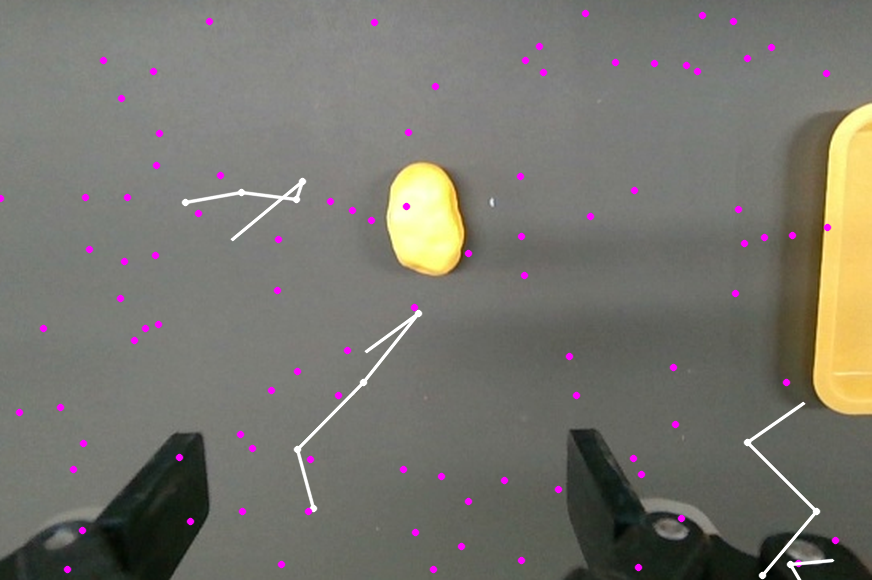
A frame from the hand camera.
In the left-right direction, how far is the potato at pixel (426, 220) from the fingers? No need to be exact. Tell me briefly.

It comes to 1 cm to the right.

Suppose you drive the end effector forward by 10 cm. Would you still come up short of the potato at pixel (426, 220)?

Yes

